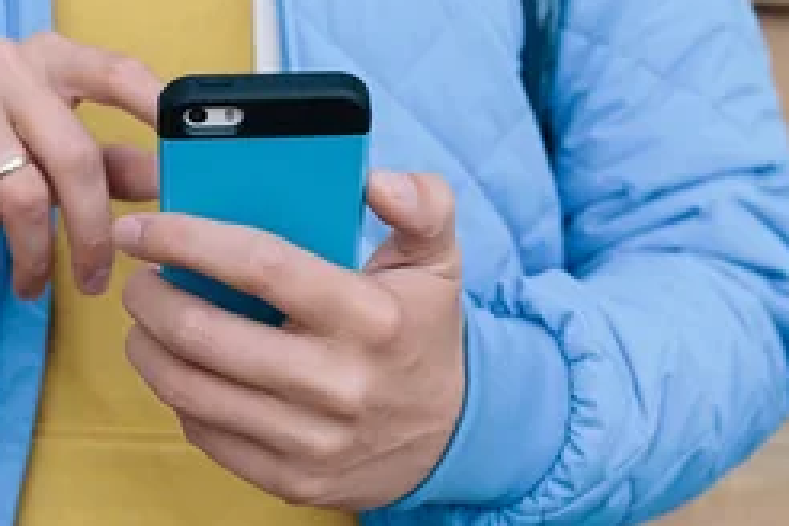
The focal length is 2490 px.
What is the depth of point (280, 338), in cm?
80.6
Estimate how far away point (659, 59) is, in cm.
97.8
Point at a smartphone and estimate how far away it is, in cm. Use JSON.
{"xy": [267, 165], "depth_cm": 78.4}
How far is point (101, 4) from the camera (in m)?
0.967
